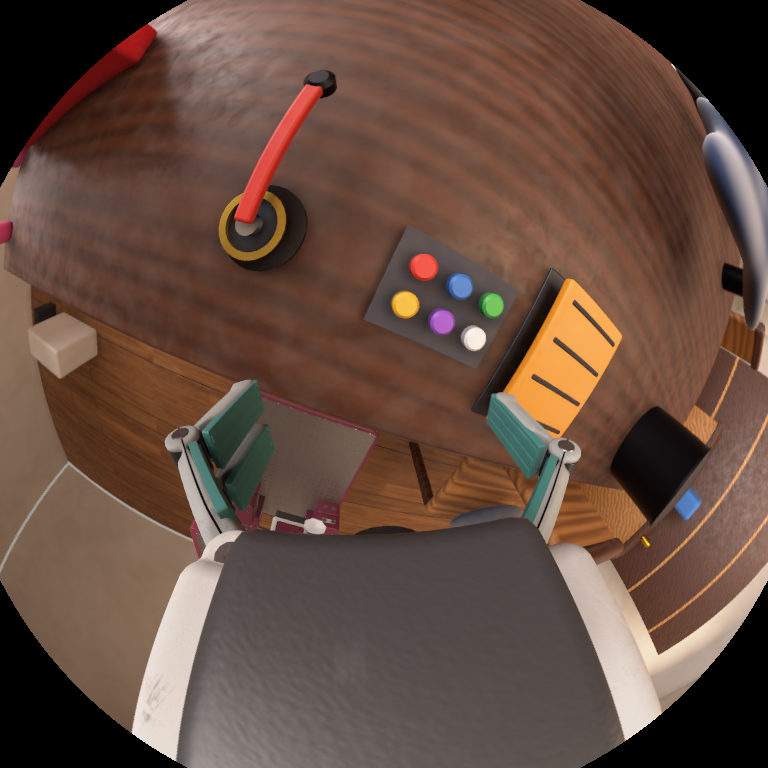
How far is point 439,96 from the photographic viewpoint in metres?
0.161

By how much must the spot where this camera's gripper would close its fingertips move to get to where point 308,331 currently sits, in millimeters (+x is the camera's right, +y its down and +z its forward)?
(-83, -76, 154)

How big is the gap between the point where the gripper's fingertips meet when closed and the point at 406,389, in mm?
202

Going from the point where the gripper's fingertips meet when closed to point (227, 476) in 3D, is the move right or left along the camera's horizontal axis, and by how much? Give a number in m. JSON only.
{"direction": "left", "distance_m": 0.065}

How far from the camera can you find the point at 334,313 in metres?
0.279

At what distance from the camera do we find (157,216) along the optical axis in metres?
0.188

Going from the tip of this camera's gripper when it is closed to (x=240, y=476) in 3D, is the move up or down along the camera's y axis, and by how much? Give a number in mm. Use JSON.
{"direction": "down", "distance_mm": 24}

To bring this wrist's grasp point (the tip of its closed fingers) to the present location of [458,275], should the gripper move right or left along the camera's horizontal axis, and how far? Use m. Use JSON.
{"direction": "right", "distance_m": 0.080}

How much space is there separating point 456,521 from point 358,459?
1.561ft

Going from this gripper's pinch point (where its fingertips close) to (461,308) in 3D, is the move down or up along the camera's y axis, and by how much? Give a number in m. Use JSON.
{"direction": "up", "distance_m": 0.101}

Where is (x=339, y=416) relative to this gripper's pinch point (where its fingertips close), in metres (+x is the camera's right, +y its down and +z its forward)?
(-0.056, 0.028, 0.210)

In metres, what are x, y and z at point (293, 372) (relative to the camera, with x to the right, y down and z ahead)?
(-0.111, -0.014, 0.307)

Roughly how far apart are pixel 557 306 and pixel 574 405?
6.50 inches

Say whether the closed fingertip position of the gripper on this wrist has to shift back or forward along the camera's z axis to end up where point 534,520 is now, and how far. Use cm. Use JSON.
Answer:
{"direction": "back", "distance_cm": 7.5}

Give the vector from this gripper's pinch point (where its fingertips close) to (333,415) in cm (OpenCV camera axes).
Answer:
(-6.4, 2.6, 21.0)

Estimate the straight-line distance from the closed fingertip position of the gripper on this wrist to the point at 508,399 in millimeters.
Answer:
67

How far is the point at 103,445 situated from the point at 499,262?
2.752 m

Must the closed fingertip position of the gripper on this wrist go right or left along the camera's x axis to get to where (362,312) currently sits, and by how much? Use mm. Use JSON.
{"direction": "left", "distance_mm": 21}

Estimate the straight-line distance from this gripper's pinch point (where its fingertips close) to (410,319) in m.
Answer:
0.175

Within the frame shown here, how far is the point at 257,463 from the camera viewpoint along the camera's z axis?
0.113 metres
